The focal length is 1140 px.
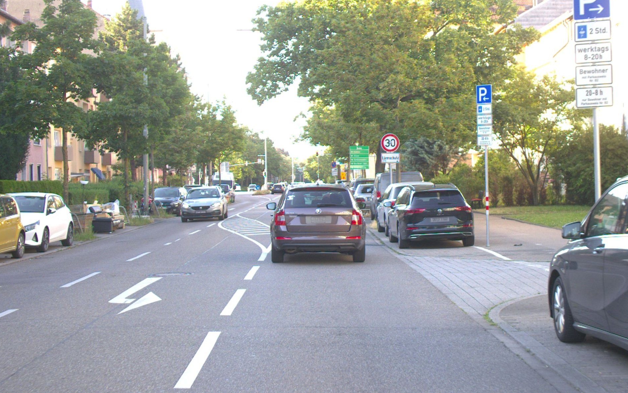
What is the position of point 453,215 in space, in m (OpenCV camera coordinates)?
(3.12, 0.42, 25.49)

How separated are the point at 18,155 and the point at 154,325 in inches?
1491

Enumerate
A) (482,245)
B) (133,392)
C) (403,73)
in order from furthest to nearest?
(403,73) → (482,245) → (133,392)

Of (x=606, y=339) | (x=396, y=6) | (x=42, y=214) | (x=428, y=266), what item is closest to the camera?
(x=606, y=339)

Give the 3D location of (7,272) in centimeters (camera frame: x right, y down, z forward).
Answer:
(-589, 146, 2189)

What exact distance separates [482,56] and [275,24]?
8.77m

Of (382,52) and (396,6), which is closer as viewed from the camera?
(382,52)

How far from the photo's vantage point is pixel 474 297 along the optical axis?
1501 centimetres

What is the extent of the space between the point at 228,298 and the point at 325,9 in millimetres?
30462

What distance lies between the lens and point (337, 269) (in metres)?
19.7

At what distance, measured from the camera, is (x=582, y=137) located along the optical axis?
48981mm

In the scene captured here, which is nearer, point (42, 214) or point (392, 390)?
point (392, 390)

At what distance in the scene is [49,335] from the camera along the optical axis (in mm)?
11731

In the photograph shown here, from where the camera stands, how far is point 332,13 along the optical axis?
42.1 metres

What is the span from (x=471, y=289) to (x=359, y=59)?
23.1 meters

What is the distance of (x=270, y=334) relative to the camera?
1141cm

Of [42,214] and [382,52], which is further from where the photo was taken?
[382,52]

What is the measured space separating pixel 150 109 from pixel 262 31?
5.89 meters

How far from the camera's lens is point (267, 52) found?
44.5m

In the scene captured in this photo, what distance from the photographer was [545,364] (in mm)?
9703

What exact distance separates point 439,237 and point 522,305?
37.6 feet

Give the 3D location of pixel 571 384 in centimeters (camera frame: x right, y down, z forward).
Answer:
(198, 144, 878)

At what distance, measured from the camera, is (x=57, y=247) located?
28.5 metres
